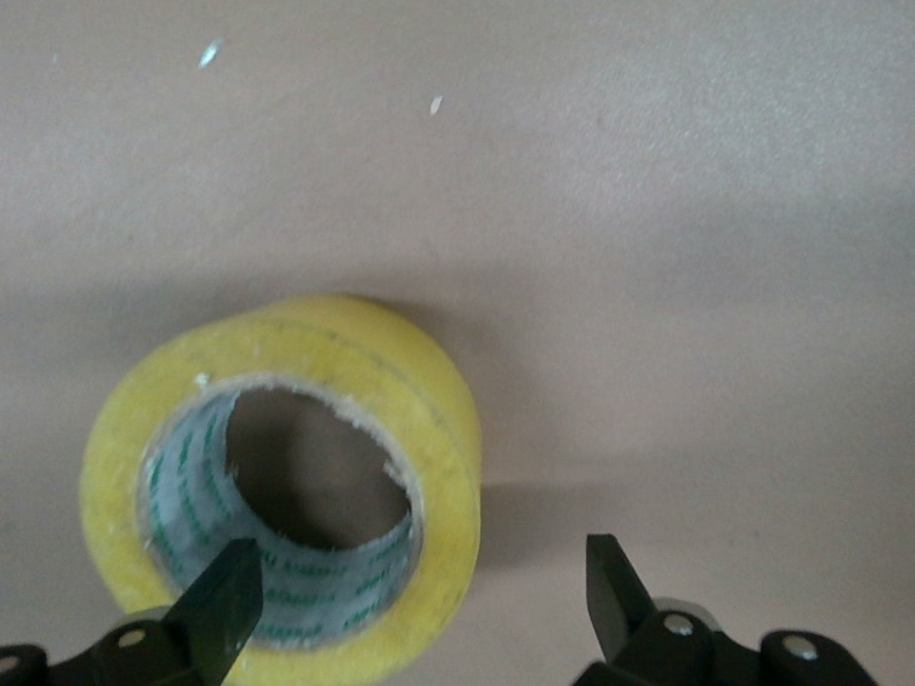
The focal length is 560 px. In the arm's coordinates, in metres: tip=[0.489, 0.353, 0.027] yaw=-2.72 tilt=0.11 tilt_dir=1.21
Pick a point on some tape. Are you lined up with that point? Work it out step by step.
Tape: pixel (350, 613)
Going straight down, the gripper lands at: (424, 546)
Gap right in the image ≈ -0.019 m
Gap up in the image ≈ -0.013 m
Image right, in the arm's axes = (cos(yaw), sin(yaw)) = (cos(-2.72), sin(-2.72)) = (-0.912, -0.409)
Image up, in the arm's axes = (-sin(yaw), cos(yaw)) = (0.409, -0.912)
Move = gap right × image right + gap up × image up = -0.019 × (-0.912, -0.409) + (-0.013) × (0.409, -0.912) = (0.012, 0.020) m
Target = tip + move = (0.489, 0.353) + (0.012, 0.020) = (0.501, 0.373) m
Length of the move = √(0.012² + 0.020²) = 0.023 m
Lined up (within 0.02 m)? 0.023 ≥ 0.02, so no
